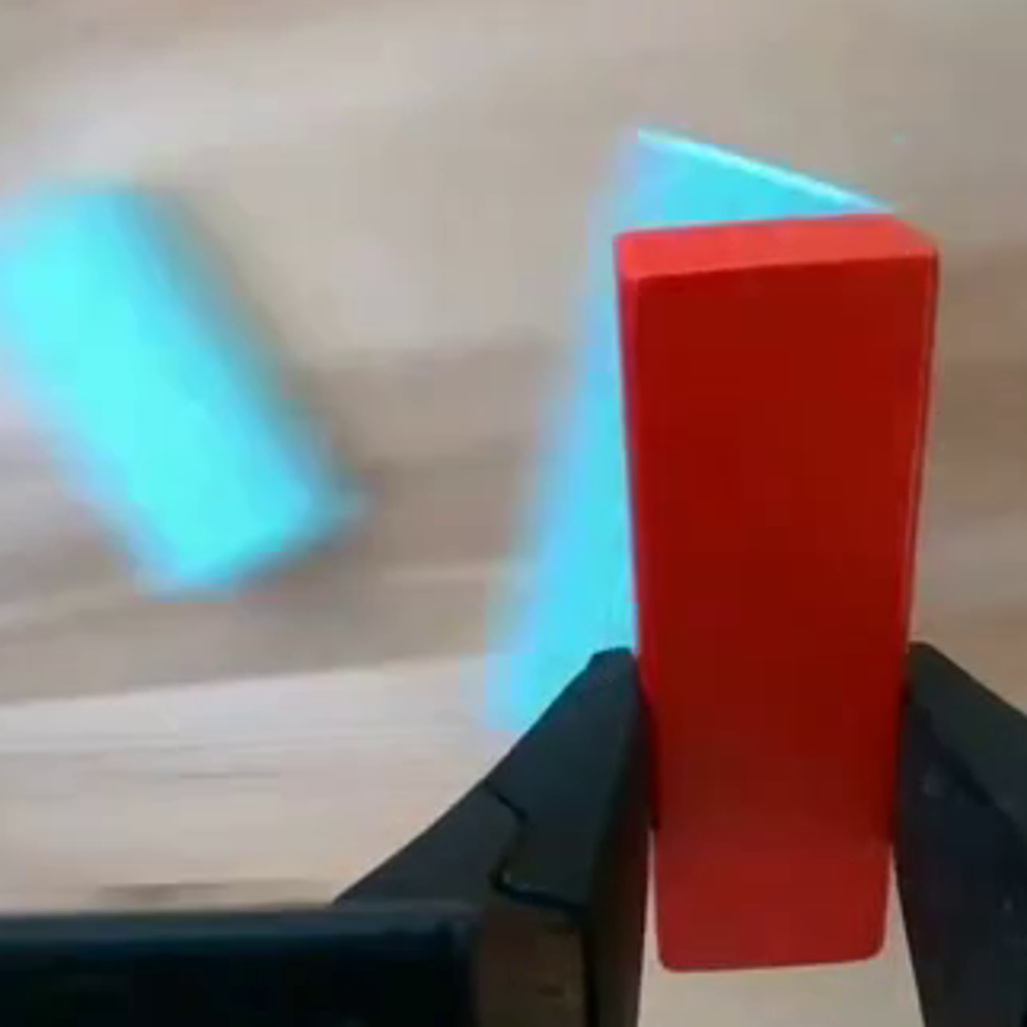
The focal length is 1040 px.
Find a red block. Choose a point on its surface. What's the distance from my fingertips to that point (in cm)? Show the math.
Where the fingertips would meet: at (759, 690), depth ≈ 10.9 cm
Red block: at (773, 578), depth ≈ 8.6 cm
Forward = object depth − fingertip depth = 8.6 − 10.9 = -2.3 cm
Right of the fingertips ≈ -0.1 cm
Down from the fingertips ≈ -1.3 cm
Total distance = √(forward² + right² + down²) = √((-2.3)² + (-0.1)² + (-1.3)²) = 2.6 cm
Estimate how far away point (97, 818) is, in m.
0.236
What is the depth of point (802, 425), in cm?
8.1
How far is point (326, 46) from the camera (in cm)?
16.7
